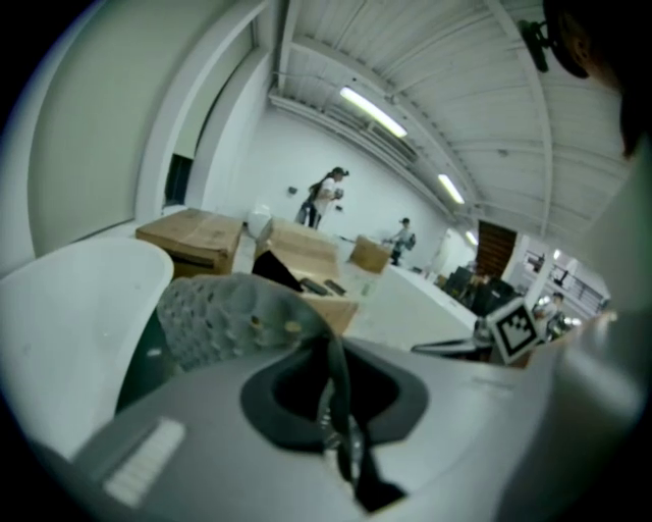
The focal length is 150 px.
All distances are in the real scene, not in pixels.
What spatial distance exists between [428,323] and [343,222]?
2774mm

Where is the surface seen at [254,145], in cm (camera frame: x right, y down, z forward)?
(-133.2, -214.9, 228.1)

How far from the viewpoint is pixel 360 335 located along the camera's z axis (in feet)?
4.16

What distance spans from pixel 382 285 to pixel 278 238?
135.7 centimetres

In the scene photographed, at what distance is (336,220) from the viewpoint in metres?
3.40

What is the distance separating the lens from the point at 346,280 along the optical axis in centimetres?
238.4

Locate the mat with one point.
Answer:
[229,312]

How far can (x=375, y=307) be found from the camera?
5.753 ft

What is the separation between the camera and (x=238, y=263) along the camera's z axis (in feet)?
5.23

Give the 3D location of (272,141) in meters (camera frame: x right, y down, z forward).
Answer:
(-1.011, -2.260, 2.360)

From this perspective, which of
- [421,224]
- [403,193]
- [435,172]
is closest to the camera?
[435,172]

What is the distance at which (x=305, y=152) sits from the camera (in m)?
2.63

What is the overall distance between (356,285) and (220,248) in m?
1.99

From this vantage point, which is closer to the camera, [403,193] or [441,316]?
[441,316]

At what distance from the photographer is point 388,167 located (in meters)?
3.17

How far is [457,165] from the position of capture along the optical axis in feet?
6.52

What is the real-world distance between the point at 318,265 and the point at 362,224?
9.348 ft

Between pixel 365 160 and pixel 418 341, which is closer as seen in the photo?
pixel 418 341
